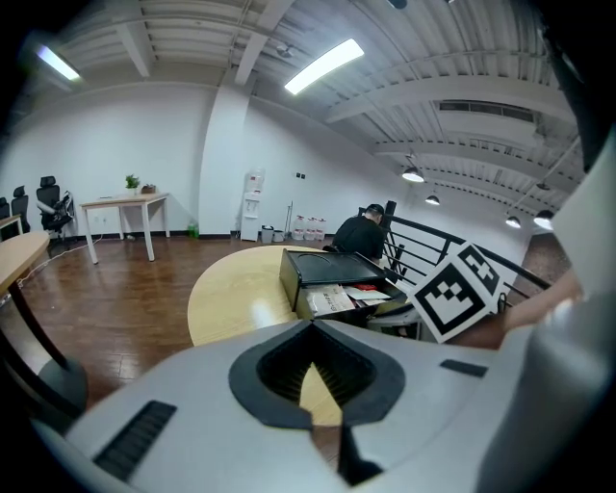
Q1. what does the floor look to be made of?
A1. It looks like dark brown wood or wood-style planks.

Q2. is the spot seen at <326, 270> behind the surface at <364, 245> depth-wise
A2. No.

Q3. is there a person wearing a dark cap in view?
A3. Yes, someone in a dark cap and dark top is near the railing.

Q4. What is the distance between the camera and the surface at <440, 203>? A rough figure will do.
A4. 4.3m.

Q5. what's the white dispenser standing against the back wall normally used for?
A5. It looks like a water dispenser, used for getting drinking water.

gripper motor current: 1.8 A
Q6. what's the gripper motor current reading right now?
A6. The gripper motor current is 1.8 A.

